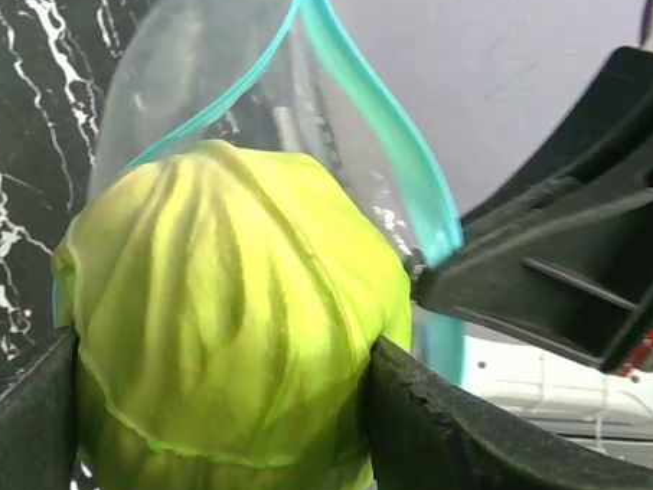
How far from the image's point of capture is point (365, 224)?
145 mm

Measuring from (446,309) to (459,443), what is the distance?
0.110 m

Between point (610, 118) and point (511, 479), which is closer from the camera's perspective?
point (511, 479)

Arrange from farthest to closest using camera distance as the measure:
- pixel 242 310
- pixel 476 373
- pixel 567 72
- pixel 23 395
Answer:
pixel 567 72 > pixel 476 373 > pixel 242 310 > pixel 23 395

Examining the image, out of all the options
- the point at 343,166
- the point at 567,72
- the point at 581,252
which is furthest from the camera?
the point at 567,72

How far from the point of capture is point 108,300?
0.120 m

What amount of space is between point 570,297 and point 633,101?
0.068m

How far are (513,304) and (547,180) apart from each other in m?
0.042

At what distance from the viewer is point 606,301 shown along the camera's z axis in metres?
0.222

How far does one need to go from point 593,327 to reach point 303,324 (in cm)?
14.0

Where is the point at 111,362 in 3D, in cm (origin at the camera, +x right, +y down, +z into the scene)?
(-4.2, 2.3, 11.8)

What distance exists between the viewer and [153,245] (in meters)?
0.121

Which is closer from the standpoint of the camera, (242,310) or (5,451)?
(5,451)

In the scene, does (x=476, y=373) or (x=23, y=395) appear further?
(x=476, y=373)

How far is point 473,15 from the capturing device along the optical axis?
0.725 metres

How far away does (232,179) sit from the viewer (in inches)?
5.30

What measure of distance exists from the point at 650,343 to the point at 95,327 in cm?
18.7

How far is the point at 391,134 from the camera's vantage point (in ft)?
0.612

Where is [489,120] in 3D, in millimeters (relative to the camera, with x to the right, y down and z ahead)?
(185, -144, 762)

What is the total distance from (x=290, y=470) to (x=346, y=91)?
11.1 cm

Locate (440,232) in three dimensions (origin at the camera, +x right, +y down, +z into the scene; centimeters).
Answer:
(3.2, -0.3, 18.9)

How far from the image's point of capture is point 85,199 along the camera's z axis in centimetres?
40.8

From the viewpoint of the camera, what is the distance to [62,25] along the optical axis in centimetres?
40.5
